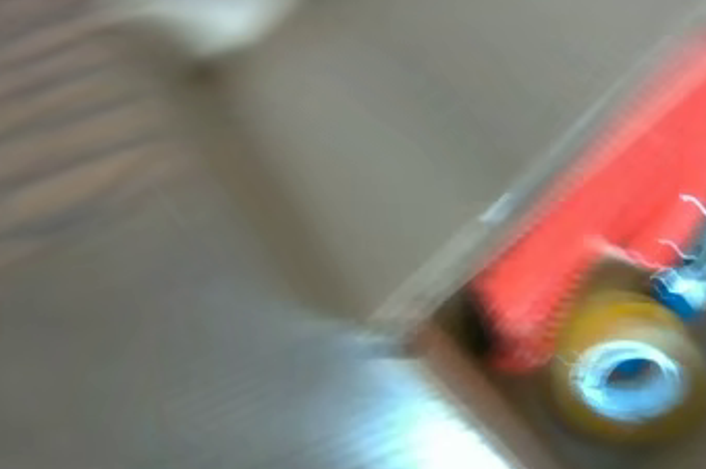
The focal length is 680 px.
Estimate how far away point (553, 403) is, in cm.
28.4
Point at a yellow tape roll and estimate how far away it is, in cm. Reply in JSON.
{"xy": [632, 382], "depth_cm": 27.4}
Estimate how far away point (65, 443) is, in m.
0.268
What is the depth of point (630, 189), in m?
0.259
